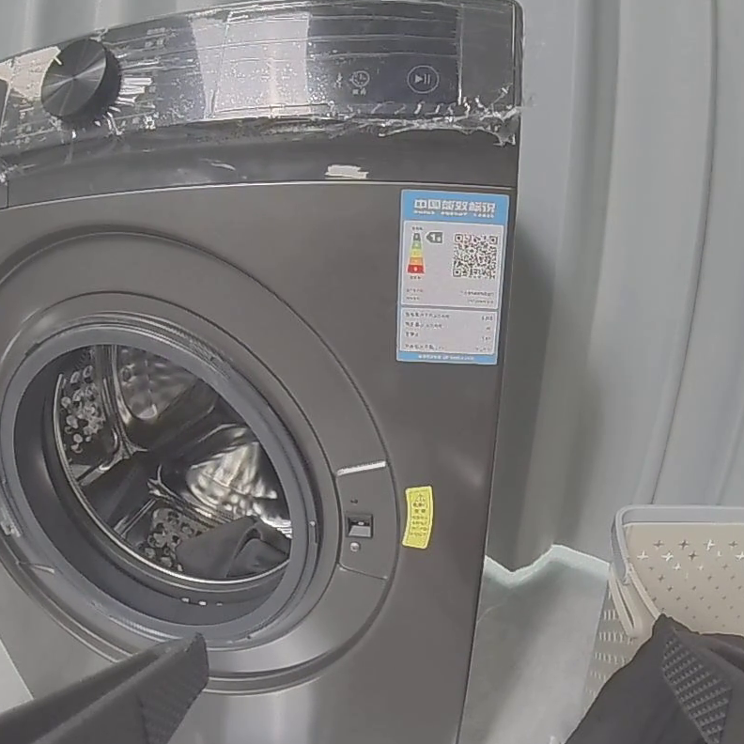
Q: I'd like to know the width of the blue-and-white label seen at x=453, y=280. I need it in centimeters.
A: 6.5 centimeters
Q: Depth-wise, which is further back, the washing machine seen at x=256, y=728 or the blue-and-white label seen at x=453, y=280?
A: the washing machine
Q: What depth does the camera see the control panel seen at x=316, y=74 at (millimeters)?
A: 259 millimeters
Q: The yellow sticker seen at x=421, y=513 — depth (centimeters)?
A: 36.1 centimeters
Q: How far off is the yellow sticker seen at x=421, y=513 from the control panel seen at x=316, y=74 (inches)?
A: 12.1 inches
